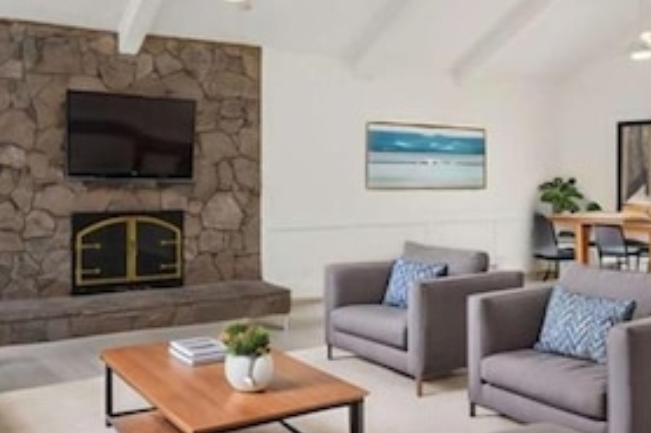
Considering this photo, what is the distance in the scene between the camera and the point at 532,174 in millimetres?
9548

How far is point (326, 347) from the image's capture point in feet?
17.1

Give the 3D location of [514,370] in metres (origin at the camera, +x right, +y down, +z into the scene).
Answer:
(0.92, 0.79, 3.63)

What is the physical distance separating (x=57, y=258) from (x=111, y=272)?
53 centimetres

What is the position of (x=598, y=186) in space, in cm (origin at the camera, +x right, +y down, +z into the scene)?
(355, -44, 965)

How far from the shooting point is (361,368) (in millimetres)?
4713

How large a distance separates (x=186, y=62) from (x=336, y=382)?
410 centimetres

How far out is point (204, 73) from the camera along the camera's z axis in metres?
6.33

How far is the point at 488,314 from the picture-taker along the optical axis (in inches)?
150

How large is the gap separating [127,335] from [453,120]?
5136 mm

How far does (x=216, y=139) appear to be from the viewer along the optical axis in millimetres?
6443

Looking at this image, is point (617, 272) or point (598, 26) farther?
point (598, 26)

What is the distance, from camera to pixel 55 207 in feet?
17.7

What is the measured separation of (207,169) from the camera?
639cm

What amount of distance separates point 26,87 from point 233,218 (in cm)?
242

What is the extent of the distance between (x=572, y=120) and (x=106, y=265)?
6901mm

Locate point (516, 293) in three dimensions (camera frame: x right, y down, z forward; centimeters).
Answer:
(102, 43, 395)

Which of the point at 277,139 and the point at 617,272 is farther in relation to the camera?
the point at 277,139

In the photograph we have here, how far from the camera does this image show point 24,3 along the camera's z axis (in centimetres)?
502

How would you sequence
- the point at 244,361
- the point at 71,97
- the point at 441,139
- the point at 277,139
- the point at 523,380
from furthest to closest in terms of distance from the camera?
the point at 441,139
the point at 277,139
the point at 71,97
the point at 523,380
the point at 244,361

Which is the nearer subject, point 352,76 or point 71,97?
point 71,97

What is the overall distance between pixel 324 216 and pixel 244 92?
1696mm

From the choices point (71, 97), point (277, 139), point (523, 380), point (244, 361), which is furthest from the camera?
point (277, 139)
